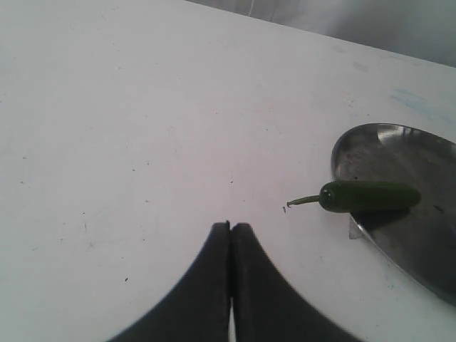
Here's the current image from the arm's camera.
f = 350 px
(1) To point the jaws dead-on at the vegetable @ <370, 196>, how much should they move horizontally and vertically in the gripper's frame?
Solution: right 5 inches, down 3 inches
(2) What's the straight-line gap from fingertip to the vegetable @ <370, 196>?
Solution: 10 inches
